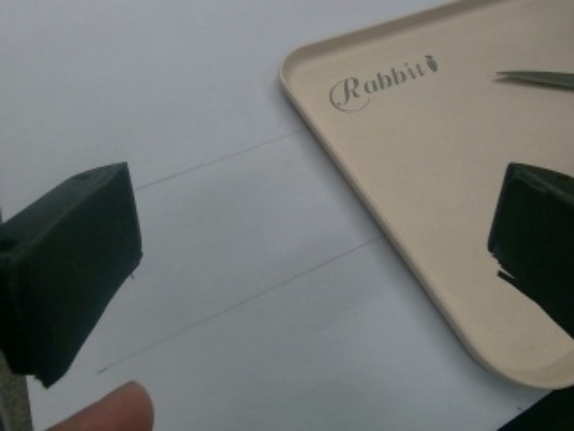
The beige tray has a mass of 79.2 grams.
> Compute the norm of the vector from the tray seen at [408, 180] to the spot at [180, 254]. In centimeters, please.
14
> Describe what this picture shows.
A beige tray with the word "Rabbit" on it and a thin pointed metal object inside lies on a white surface with faint pencil lines, seen between two dark gripper fingers, with a person's fingertip at the bottom.
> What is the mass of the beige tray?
79.2 grams
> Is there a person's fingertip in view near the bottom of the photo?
Yes, a fingertip shows at the bottom left.
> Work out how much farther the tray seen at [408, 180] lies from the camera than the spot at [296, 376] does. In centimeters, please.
6
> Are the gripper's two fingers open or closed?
Open, wide apart
